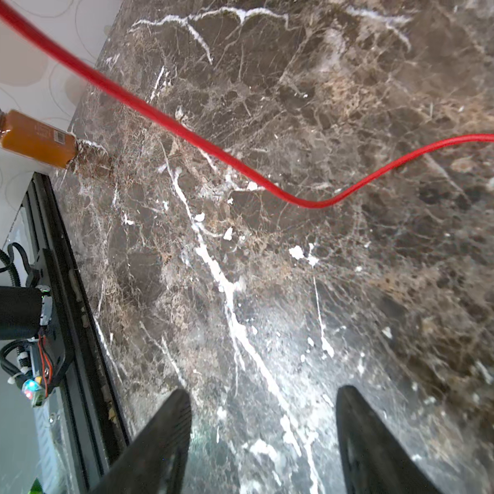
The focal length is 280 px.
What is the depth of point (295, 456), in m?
0.157
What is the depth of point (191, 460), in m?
0.201
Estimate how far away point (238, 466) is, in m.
0.178
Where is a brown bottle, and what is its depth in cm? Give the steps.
Position in the image: (29, 138)
Opposite edges: (19, 153), (34, 119)
Size in the image = √((34 - 19)² + (153 - 119)²) = 37 px
Actual size ≈ 5.1 cm
Depth = focal length · actual size / size in the image = 280 · 5.1 / 37 = 38.6 cm
